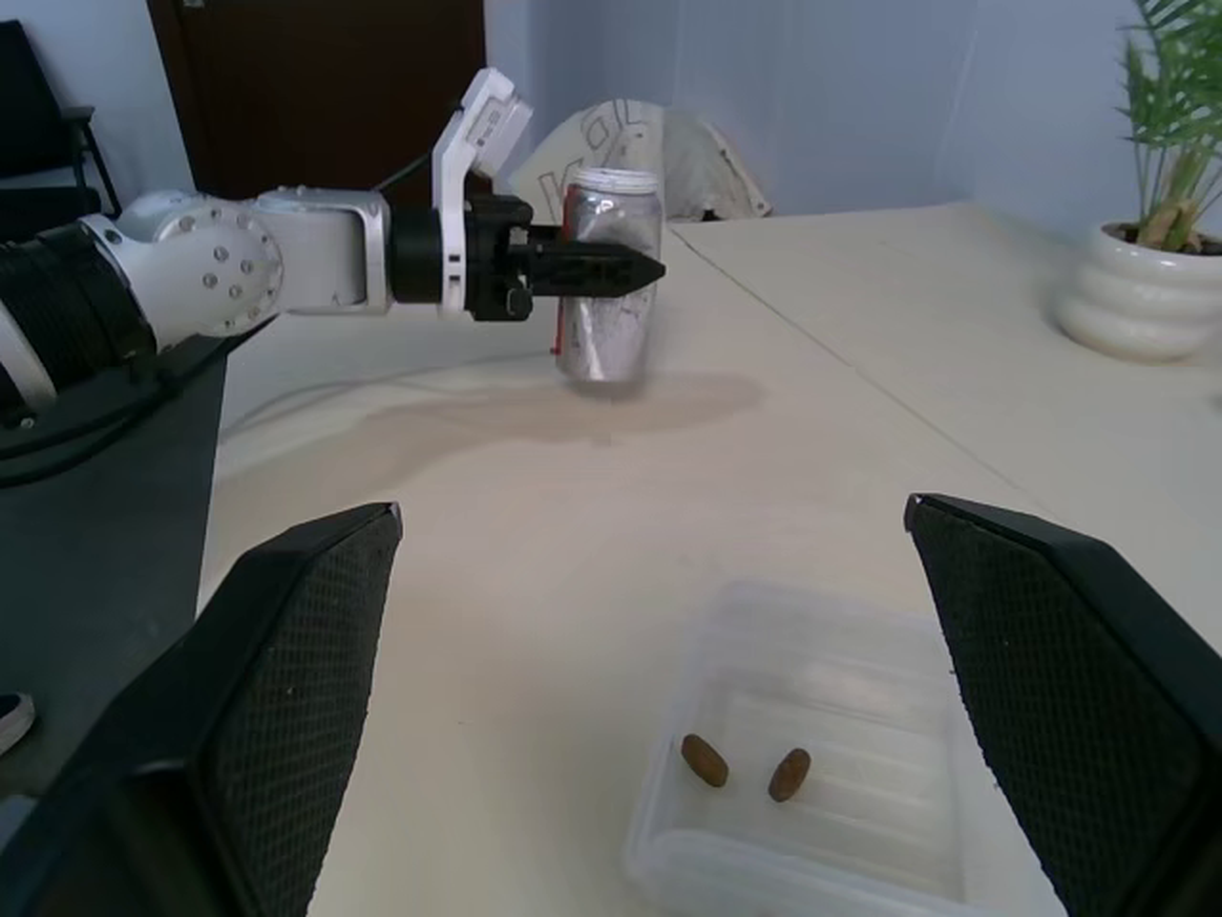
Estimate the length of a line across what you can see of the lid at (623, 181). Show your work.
Actual span ≈ 4.3 cm
Edge pixels: (573, 178), (657, 184)
Apparent span = √((657 - 573)² + (184 - 178)²) = 84 px
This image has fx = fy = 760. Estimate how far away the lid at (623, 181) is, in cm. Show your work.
Depth = focal length × actual span / apparent span = 760 × 4.3 / 84 = 38.9 cm
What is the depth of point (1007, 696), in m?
0.080
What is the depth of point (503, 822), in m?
0.225
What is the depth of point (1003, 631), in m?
0.081
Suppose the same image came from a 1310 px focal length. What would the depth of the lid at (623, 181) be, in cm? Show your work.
Depth = focal length × actual span / apparent span = 1310 × 4.3 / 84 = 67.1 cm
